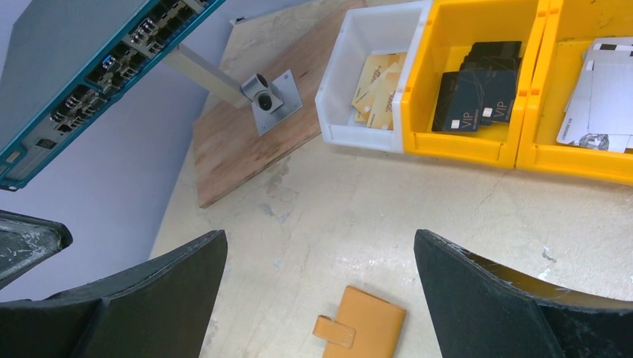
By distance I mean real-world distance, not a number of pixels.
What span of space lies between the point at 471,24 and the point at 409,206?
232 mm

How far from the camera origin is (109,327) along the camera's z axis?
0.067m

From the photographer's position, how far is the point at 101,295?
6.9cm

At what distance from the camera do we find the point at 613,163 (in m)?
0.280

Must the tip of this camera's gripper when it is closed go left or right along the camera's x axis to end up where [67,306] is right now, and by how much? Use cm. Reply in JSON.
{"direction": "left", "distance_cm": 4.3}

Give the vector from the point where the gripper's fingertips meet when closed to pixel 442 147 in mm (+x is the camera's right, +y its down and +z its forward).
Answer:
(137, -67, 216)

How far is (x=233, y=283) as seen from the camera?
522 millimetres

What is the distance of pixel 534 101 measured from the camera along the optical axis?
0.290 metres

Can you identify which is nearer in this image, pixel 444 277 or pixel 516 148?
pixel 444 277

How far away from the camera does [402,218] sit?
1.345 feet

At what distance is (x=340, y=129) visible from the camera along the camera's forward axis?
0.437 meters

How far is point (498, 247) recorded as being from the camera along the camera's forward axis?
1.125 ft

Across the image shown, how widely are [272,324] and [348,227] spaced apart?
0.576 feet

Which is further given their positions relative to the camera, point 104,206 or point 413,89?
point 104,206

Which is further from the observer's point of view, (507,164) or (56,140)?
(56,140)

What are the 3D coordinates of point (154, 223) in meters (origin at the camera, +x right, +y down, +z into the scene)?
(-0.380, 0.090, 0.731)

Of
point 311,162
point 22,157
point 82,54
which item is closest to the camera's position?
point 82,54

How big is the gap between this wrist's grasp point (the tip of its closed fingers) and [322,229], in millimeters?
322

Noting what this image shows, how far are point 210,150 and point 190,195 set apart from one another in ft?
0.331

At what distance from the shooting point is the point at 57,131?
0.351 meters

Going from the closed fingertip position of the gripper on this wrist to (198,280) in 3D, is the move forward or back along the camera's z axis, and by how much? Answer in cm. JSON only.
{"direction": "back", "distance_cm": 3.4}

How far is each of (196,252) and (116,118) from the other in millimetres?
667

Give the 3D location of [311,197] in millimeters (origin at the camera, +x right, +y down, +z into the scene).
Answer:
(-17, 21, 497)

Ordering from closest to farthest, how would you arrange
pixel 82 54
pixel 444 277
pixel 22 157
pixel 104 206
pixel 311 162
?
pixel 444 277
pixel 82 54
pixel 22 157
pixel 311 162
pixel 104 206

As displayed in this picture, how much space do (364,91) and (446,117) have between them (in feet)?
0.434

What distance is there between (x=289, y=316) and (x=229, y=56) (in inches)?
23.80

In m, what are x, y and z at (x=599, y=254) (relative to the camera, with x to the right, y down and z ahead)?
(0.257, 0.066, 0.298)
